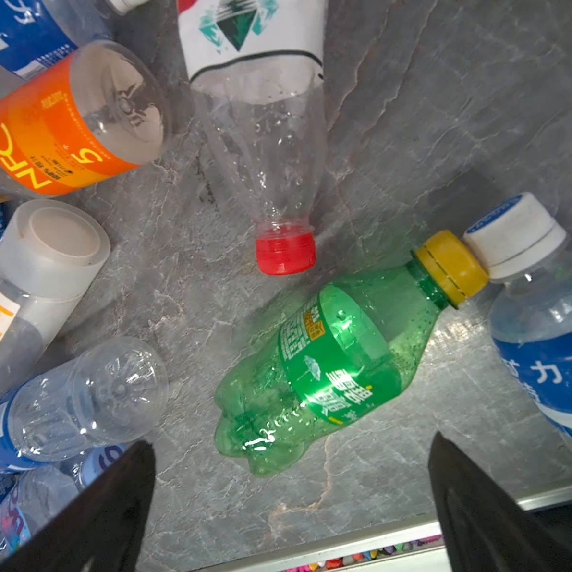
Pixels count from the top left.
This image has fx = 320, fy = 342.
Are my jaws positioned on the left of the white-capped bottle at (52, 252)?
A) No
B) Yes
A
Does the distance from the fingertips to the green bottle at (336, 362), in a straight line, come to at most 1.3 inches?
A) No
B) Yes
A
With the green bottle at (336, 362) as the fixed target, is the white-capped bottle at (52, 252) moved down or up in the image?
A) up
B) down
B
